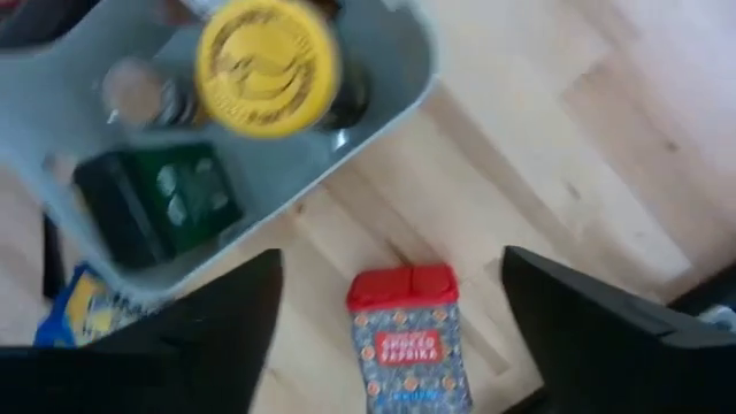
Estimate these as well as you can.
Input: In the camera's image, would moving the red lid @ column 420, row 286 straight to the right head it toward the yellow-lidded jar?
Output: no
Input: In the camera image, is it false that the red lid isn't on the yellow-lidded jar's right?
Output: yes
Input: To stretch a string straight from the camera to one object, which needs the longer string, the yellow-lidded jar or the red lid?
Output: the red lid
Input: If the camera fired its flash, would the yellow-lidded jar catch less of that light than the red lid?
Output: no
